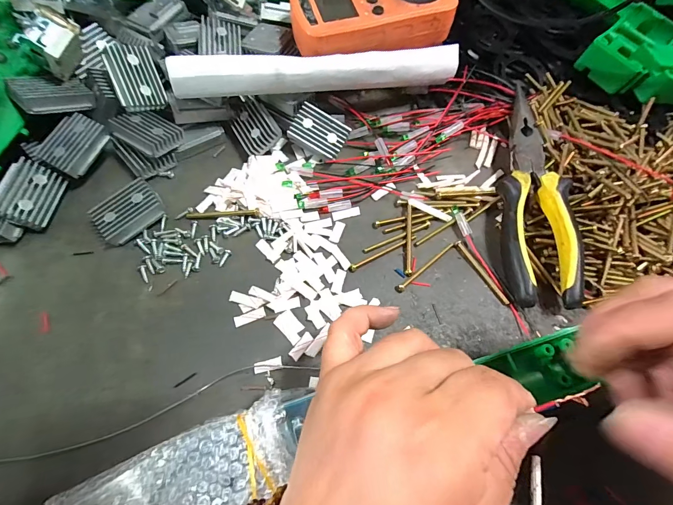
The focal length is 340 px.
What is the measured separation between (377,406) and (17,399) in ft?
0.745

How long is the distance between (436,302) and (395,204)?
0.084 metres

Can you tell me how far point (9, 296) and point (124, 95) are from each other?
0.165 m

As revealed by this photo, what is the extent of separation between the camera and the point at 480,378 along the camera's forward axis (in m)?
0.131

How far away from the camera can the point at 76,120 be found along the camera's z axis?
26.7 centimetres

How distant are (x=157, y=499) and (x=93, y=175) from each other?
24.3 centimetres

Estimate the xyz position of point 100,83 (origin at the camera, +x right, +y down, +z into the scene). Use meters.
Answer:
(-0.185, -0.133, 0.268)

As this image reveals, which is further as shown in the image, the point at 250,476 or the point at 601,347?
the point at 250,476

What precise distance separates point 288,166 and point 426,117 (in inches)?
4.99

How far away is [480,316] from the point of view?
0.239 meters

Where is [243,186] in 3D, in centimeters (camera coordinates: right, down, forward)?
(-7.4, -5.2, 27.2)

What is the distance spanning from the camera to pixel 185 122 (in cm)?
27.8

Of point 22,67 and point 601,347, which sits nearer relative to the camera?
point 601,347

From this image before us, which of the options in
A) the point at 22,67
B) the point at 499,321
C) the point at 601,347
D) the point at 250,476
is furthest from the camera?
the point at 22,67

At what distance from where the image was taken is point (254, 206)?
0.863 feet

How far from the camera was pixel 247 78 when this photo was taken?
0.812 feet

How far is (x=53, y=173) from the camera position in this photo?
0.866 ft

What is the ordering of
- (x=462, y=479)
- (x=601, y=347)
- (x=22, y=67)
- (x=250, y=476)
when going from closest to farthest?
(x=462, y=479), (x=601, y=347), (x=250, y=476), (x=22, y=67)

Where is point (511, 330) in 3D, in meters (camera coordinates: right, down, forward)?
(0.119, 0.053, 0.233)

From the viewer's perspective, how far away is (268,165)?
0.924 feet

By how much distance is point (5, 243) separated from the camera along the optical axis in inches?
9.84

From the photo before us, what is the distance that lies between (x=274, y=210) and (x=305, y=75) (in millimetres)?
104

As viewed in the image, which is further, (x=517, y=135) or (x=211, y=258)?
(x=517, y=135)
